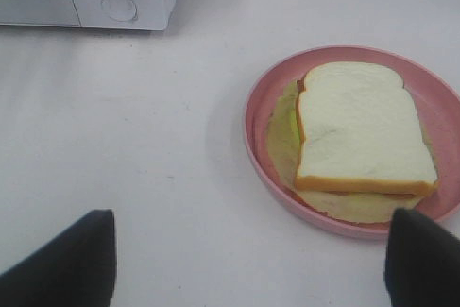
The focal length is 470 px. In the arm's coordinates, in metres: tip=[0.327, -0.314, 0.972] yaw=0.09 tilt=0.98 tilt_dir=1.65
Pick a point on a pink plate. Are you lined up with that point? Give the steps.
Pink plate: at (445, 115)
Spot straight below the gripper: below the picture
Error right in the picture ~ 0.196 m
Error up in the picture ~ 0.223 m
Picture right, in the arm's axes = (cos(yaw), sin(yaw)) = (cos(0.09), sin(0.09)) = (0.996, 0.090)
Picture up, in the arm's axes = (-sin(yaw), cos(yaw)) = (-0.090, 0.996)
Move = error right * picture right + error up * picture up = 0.196 * (0.996, 0.090) + 0.223 * (-0.090, 0.996) = (0.175, 0.240) m
New position = tip + move = (0.327, -0.314) + (0.175, 0.240) = (0.502, -0.074) m
Distance to move = sqrt(0.175**2 + 0.240**2) = 0.297 m
Lined up (within 0.02 m)? 0.297 >= 0.02, so no
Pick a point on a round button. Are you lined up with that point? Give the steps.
Round button: at (117, 6)
Spot straight below the gripper: below the picture
Error right in the picture ~ -0.130 m
Error up in the picture ~ 0.341 m
Picture right, in the arm's axes = (cos(yaw), sin(yaw)) = (cos(0.09), sin(0.09)) = (0.996, 0.090)
Picture up, in the arm's axes = (-sin(yaw), cos(yaw)) = (-0.090, 0.996)
Move = error right * picture right + error up * picture up = -0.130 * (0.996, 0.090) + 0.341 * (-0.090, 0.996) = (-0.160, 0.328) m
New position = tip + move = (0.327, -0.314) + (-0.160, 0.328) = (0.167, 0.014) m
Distance to move = sqrt((-0.160)**2 + 0.328**2) = 0.365 m
Lined up (within 0.02 m)? 0.365 >= 0.02, so no
